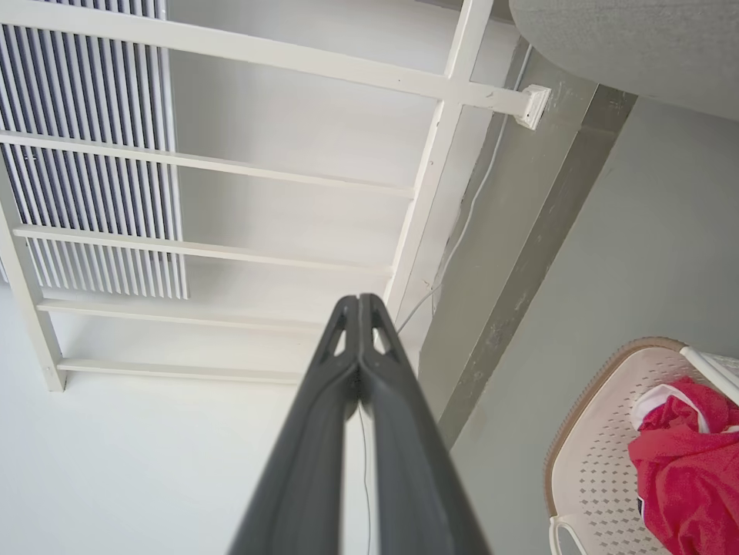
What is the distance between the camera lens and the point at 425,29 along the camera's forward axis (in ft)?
2.683

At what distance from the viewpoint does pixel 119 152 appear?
27.81 inches

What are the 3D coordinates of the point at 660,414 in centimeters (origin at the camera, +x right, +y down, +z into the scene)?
(30.7, 14.5, 40.9)

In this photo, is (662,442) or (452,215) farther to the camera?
(452,215)

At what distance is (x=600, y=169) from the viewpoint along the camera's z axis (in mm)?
618

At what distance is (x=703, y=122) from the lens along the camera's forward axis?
46.6 cm

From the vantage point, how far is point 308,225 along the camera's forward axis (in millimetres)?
1037

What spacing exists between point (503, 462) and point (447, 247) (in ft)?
1.632

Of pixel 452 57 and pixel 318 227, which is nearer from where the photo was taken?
pixel 452 57

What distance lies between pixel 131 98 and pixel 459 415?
3.357 feet

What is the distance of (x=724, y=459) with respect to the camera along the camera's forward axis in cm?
32.8

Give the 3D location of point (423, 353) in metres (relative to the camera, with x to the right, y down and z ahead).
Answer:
(0.148, 0.211, 1.060)

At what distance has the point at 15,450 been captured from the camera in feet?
2.835

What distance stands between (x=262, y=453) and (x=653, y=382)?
931 mm

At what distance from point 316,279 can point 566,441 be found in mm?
785

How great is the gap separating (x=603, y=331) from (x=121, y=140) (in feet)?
3.057

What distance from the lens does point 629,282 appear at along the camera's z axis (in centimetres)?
55.3

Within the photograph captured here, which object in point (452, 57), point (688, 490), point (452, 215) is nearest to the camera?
point (688, 490)

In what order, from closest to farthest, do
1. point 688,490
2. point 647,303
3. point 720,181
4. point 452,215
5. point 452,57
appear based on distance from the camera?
point 688,490 < point 720,181 < point 647,303 < point 452,57 < point 452,215

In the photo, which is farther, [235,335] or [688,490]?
[235,335]

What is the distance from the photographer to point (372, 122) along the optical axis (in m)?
0.907

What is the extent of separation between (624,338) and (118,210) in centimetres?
97.7

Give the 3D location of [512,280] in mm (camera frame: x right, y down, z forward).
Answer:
(286, 6, 776)
